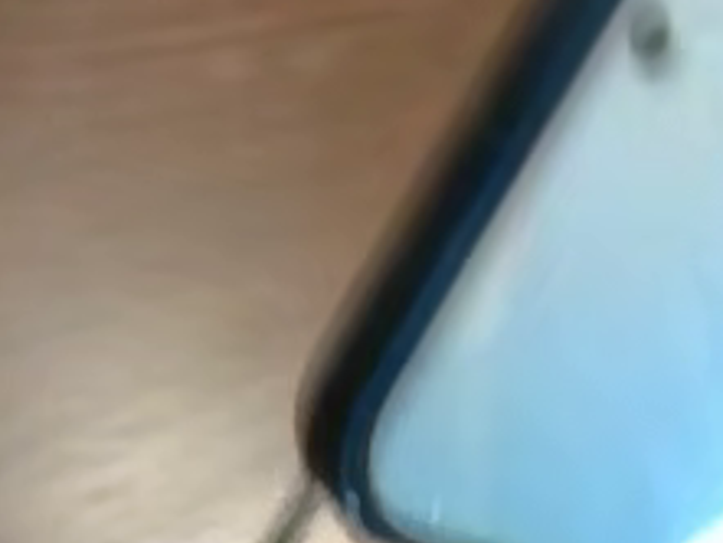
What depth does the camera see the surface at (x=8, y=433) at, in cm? 26.4
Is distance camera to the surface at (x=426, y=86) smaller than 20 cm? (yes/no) No.
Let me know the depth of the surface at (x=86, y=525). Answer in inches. 11.2
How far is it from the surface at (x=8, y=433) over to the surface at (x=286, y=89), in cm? 12.9
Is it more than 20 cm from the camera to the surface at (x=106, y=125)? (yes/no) Yes.
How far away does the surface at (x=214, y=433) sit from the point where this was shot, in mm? 319
